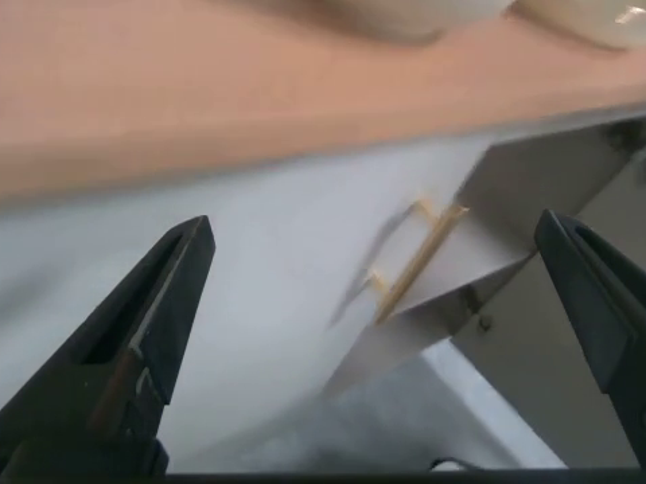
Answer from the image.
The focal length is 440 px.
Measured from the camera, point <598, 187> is 0.632 m away.
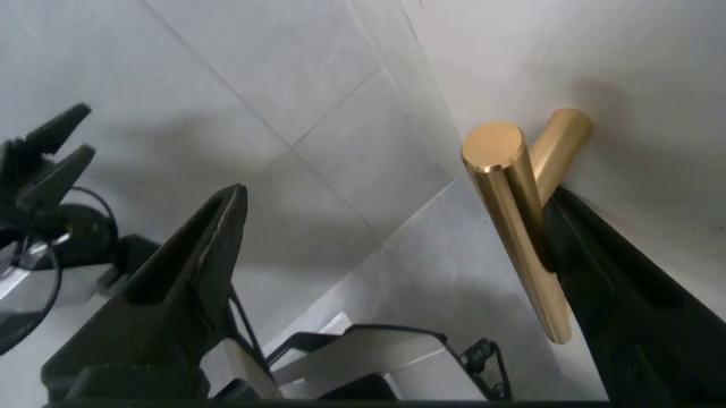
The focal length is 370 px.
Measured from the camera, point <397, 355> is 0.581 m away.
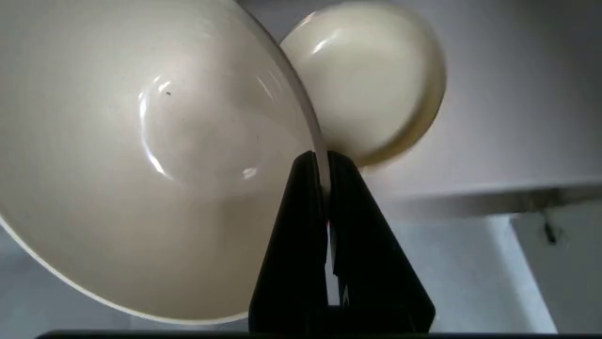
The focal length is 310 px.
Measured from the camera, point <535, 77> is 0.247 m away.
